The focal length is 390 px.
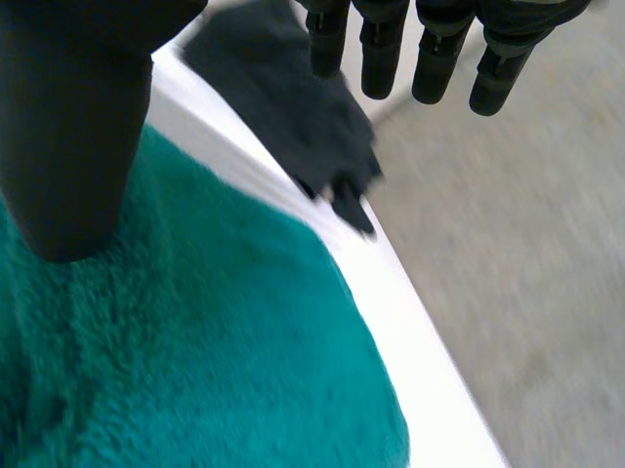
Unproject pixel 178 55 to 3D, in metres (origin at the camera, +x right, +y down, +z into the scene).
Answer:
(-0.139, -0.187, 0.405)

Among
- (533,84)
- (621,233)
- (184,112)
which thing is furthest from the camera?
(533,84)

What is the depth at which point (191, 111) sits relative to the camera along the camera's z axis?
362 millimetres

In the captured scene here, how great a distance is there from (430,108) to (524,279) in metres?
0.41

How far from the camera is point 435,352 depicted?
56.9cm

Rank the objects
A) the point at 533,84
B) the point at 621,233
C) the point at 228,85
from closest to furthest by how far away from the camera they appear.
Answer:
the point at 228,85, the point at 621,233, the point at 533,84

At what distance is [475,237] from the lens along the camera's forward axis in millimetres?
672

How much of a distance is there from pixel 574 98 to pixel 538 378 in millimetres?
470

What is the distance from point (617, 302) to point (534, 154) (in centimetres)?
27.0

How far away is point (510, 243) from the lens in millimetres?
636

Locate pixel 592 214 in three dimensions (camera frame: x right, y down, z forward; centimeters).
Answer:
(43.2, -2.6, 58.1)

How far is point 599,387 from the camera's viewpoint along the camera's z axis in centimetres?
50.9

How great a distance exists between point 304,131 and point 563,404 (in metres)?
0.51

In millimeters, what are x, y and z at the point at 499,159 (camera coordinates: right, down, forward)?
(345, -130, 694)

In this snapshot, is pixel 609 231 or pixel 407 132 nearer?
pixel 609 231

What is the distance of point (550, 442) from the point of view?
519 mm

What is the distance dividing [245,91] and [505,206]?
480 millimetres

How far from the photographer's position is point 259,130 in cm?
45.4

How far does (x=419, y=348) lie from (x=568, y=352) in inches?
8.76

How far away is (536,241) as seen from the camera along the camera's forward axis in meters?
0.61

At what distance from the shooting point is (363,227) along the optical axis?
22.17 inches

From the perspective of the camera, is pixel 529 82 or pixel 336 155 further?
pixel 529 82

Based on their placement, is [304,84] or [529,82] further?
[529,82]
